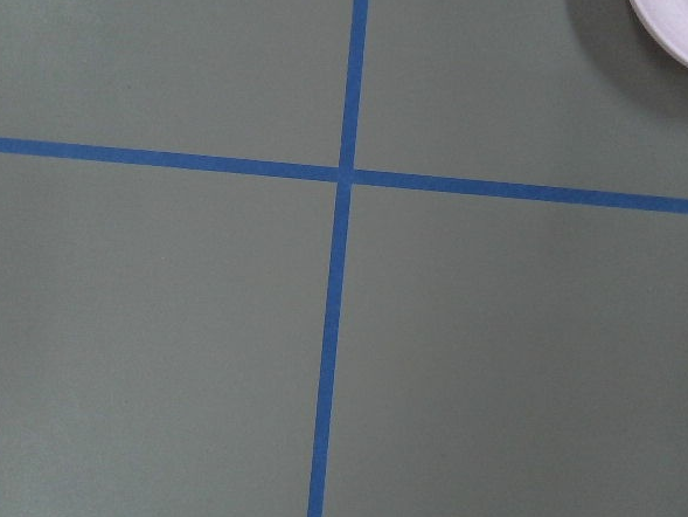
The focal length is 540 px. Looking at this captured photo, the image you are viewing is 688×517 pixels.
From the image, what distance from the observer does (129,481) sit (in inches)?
14.44

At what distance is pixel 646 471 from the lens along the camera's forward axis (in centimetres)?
36.7

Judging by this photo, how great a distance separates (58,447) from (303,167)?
254mm

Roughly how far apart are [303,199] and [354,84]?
0.085m

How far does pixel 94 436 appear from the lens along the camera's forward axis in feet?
1.203

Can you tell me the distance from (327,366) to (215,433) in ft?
0.292

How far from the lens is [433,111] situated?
1.209 feet

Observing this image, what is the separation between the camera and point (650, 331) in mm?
368

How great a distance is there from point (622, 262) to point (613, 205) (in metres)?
0.039

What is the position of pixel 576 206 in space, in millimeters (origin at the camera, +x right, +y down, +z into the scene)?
(157, -35, 368)

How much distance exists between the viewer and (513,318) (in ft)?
1.207

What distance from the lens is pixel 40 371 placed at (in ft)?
1.204

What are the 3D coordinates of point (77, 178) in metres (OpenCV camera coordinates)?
(-0.181, -0.054, 0.368)

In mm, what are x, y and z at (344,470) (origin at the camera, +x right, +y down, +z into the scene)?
(0, 145, 367)

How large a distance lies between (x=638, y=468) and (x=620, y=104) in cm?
24.7

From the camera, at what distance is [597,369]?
0.368 metres

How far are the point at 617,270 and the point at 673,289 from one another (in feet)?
0.132

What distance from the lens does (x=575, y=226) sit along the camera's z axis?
0.368 metres
